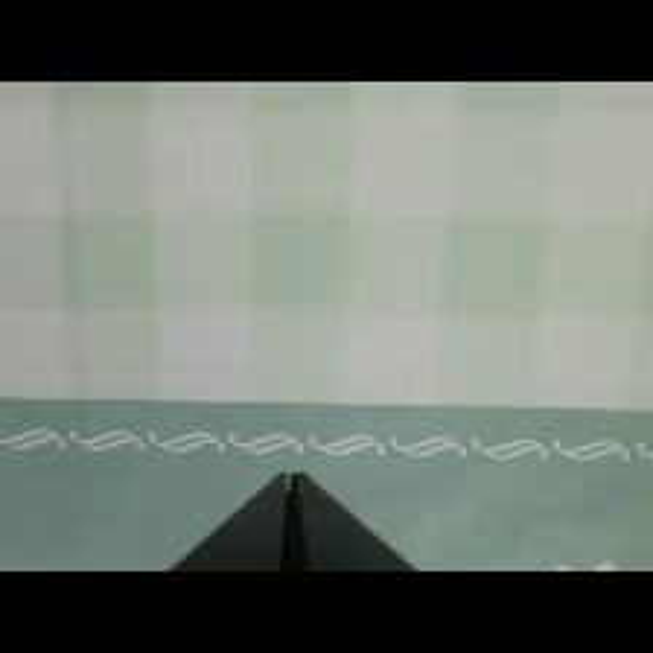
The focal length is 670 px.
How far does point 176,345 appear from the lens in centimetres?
29.2

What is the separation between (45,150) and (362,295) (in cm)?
14.5

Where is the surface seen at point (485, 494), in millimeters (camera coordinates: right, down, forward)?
(93, 60, 307)

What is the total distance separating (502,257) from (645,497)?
0.426 feet

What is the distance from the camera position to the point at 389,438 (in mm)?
302

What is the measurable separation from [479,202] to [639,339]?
92mm

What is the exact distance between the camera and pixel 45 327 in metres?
0.292

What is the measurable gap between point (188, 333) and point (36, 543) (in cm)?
12.5

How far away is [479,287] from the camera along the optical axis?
28.5 cm

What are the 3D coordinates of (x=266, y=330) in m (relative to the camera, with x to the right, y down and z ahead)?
(-0.007, -0.014, 0.290)

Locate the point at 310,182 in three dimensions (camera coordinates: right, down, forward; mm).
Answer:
(11, -74, 275)

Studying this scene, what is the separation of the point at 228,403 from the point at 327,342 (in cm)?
5.2

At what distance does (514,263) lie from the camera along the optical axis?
11.10 inches

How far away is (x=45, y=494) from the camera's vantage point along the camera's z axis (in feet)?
1.015

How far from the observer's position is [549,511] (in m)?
0.309

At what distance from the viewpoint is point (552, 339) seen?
0.947ft

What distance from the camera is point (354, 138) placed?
0.888ft

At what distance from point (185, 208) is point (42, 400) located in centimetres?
10.8
